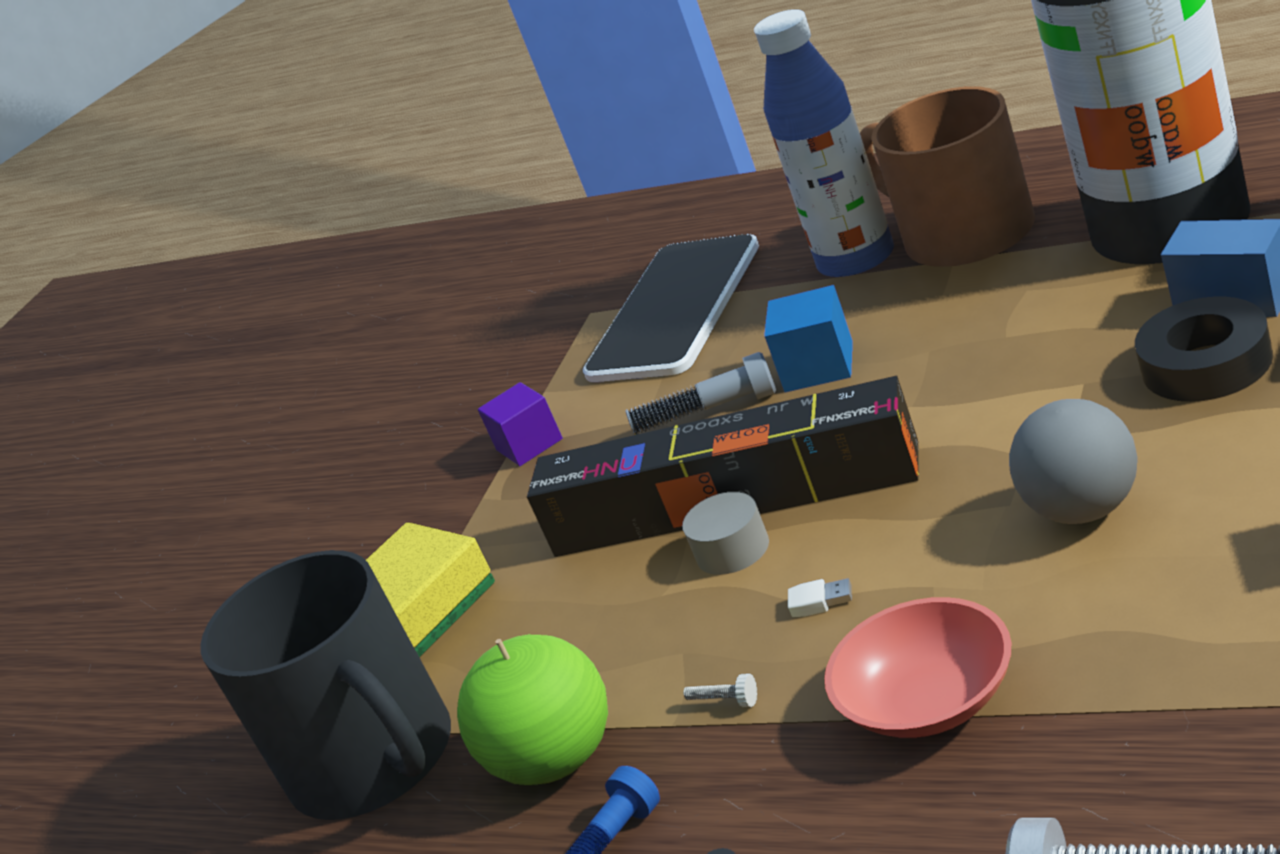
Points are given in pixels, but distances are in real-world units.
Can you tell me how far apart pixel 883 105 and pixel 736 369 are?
193.6cm

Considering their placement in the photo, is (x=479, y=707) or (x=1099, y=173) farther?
(x=1099, y=173)

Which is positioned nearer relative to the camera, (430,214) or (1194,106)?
(1194,106)

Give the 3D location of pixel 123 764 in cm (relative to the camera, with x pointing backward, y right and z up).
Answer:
(-94.4, -26.7, -17.4)

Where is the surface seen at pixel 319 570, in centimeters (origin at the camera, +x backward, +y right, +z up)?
(-87.0, -15.3, -6.8)

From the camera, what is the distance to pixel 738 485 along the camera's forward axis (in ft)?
3.02

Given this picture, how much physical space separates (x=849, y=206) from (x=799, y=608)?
32.1 cm

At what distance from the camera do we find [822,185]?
1073 millimetres

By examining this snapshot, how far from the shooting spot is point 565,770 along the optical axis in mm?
796

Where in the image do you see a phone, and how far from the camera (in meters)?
(671, 310), 1.127 meters

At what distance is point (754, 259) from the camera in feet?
3.82

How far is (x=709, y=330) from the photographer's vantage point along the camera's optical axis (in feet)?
3.61

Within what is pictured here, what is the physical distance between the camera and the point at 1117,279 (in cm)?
99.7

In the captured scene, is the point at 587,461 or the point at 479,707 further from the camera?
the point at 587,461

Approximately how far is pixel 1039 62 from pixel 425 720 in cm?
218.8

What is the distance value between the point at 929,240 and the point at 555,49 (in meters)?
1.48

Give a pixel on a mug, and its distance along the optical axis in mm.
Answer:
(953, 181), 1038 mm

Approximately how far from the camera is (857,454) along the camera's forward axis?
2.959 feet

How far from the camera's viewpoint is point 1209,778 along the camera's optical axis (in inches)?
27.14
